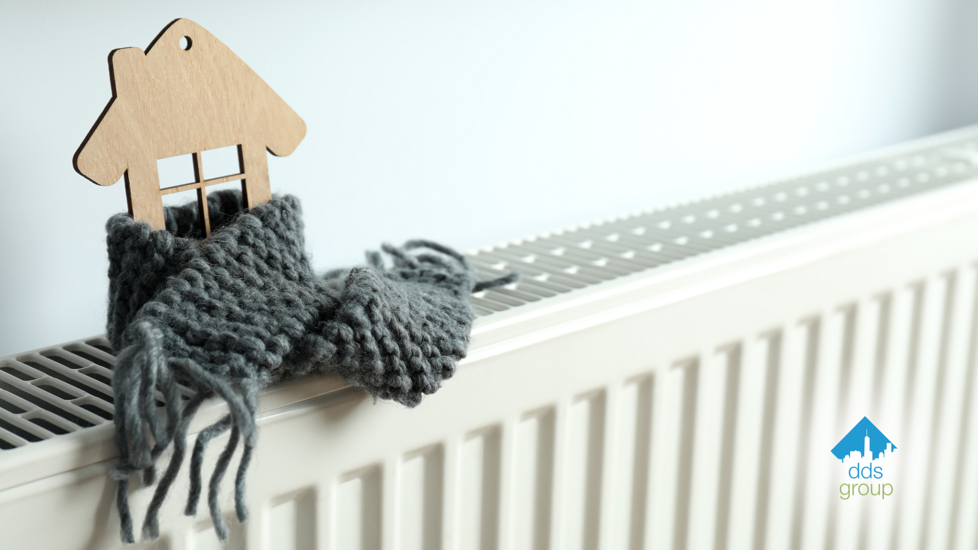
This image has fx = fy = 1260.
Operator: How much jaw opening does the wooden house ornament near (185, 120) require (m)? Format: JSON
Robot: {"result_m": 0.089}
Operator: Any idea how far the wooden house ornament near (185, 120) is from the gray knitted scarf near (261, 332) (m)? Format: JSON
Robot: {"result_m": 0.097}
